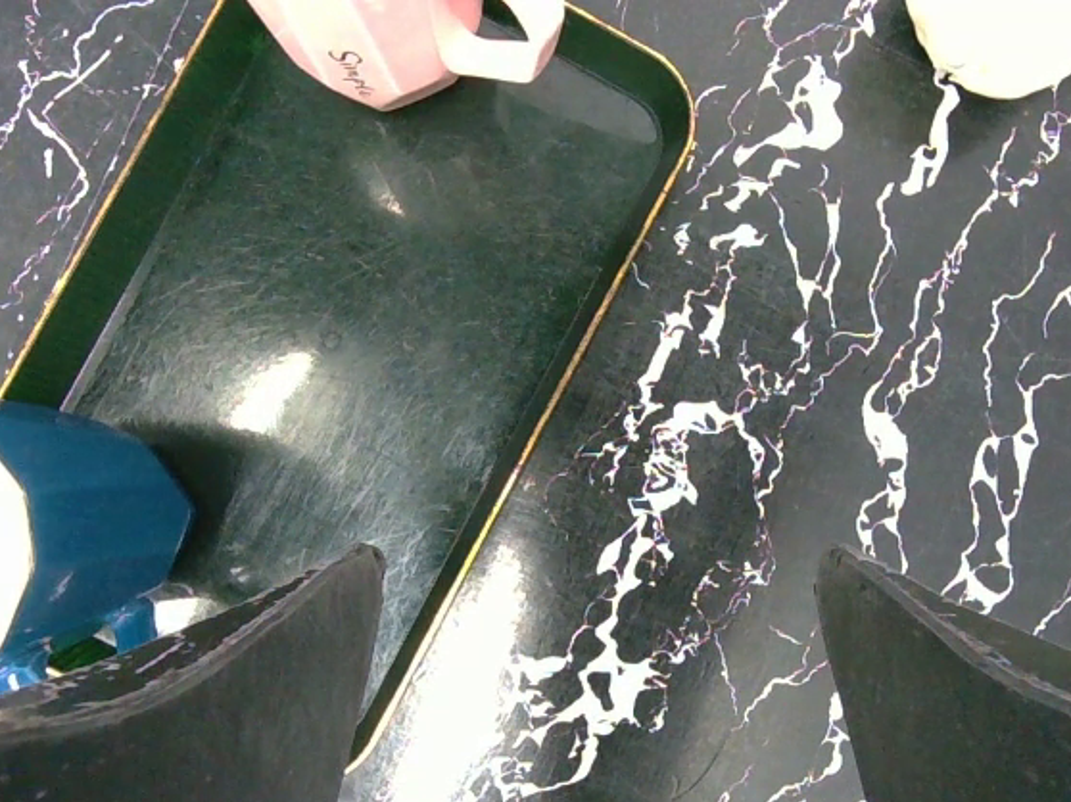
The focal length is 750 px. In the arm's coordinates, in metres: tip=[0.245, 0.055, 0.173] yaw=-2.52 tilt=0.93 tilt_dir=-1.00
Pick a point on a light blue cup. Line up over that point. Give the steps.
Light blue cup: pixel (89, 517)
Where the gripper would land: (581, 538)
Error right in the picture: about -0.141 m
Error up in the picture: about 0.010 m
Picture right, in the arm's axes = (cos(yaw), sin(yaw)) = (cos(-2.52), sin(-2.52)) = (-0.813, -0.582)
Picture up, in the arm's axes = (-sin(yaw), cos(yaw)) = (0.582, -0.813)
Move = error right * picture right + error up * picture up = -0.141 * (-0.813, -0.582) + 0.010 * (0.582, -0.813) = (0.120, 0.074) m
New position = tip + move = (0.245, 0.055) + (0.120, 0.074) = (0.365, 0.129) m
Distance to move = sqrt(0.120^2 + 0.074^2) = 0.141 m
Lined up before the move (within 0.02 m)? 0.141 >= 0.02, so no
